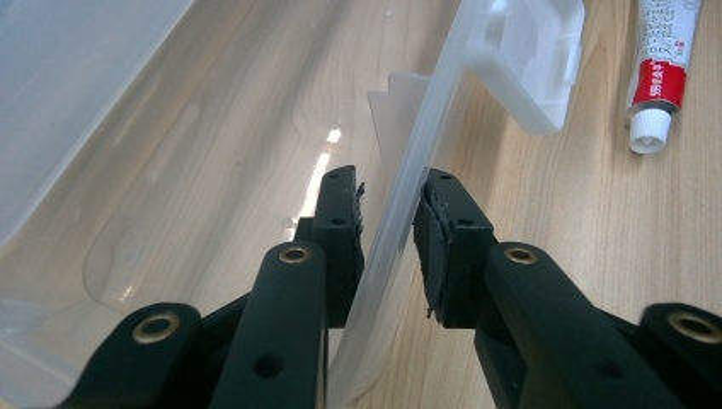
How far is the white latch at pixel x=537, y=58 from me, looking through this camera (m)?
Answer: About 0.137 m.
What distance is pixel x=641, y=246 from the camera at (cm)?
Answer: Roughly 16.2 cm.
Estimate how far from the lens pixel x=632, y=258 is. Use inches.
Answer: Depth: 6.3 in.
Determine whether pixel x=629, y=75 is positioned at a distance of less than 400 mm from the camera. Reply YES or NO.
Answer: YES
